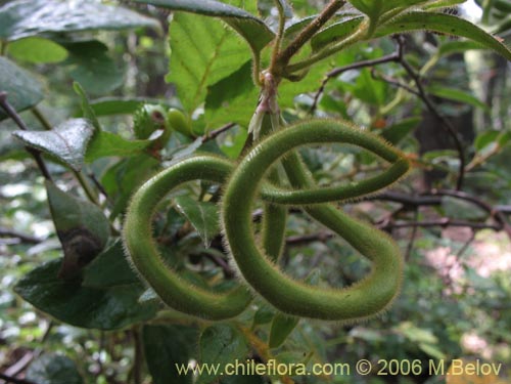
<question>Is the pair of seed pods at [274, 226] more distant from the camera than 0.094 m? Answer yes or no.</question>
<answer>Yes.</answer>
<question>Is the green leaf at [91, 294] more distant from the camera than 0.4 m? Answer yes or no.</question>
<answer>No.</answer>
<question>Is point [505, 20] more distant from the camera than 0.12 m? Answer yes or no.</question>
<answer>Yes.</answer>
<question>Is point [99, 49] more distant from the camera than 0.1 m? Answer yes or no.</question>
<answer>Yes.</answer>
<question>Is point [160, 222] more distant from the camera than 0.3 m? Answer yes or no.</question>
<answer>No.</answer>
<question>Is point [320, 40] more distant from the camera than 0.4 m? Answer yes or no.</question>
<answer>No.</answer>
